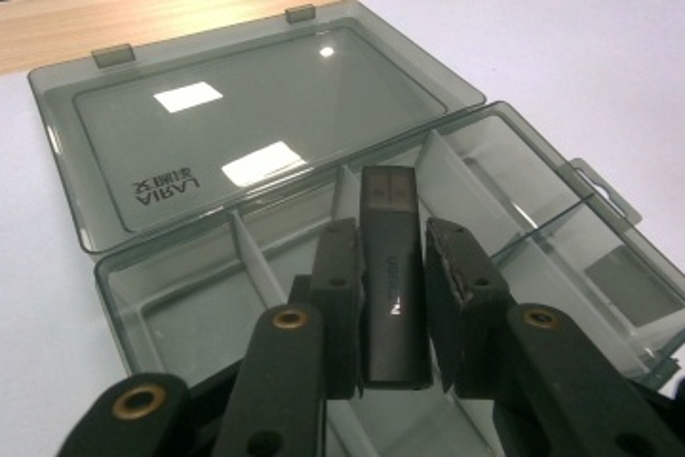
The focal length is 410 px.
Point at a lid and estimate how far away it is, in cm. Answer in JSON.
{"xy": [191, 119], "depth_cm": 22.5}
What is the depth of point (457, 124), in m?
0.200
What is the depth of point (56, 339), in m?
0.159
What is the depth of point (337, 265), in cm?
8.4
